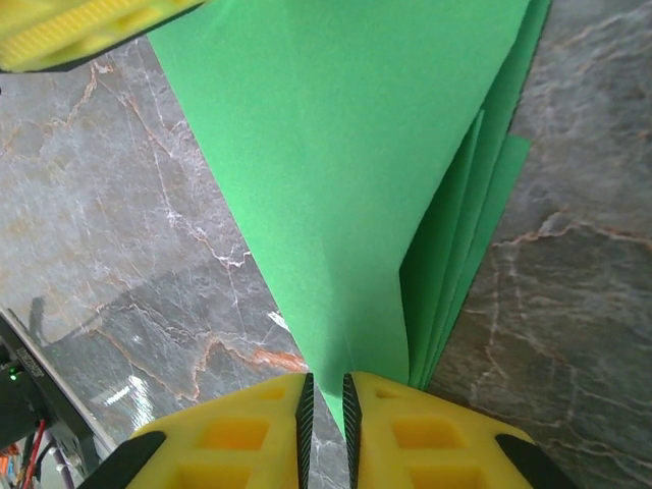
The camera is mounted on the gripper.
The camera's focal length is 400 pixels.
### What distance is the point at column 46, row 292 from the camera at, in mm? Number only.
254

### What's the range from the camera to the point at column 476, row 391, in mm? Number only.
73

### delta depth the point at column 311, row 470 vs the point at column 480, row 374, in mm? Number only.
47

### Camera distance of the point at column 347, row 207, in mm? Number only.
78

### Is the point at column 543, row 313 in excess of 30 mm from the lens? (yes/no)
Yes

### Measure how far the point at column 476, row 391 and the point at column 46, row 292 are from each other. [mm] Number only.
277

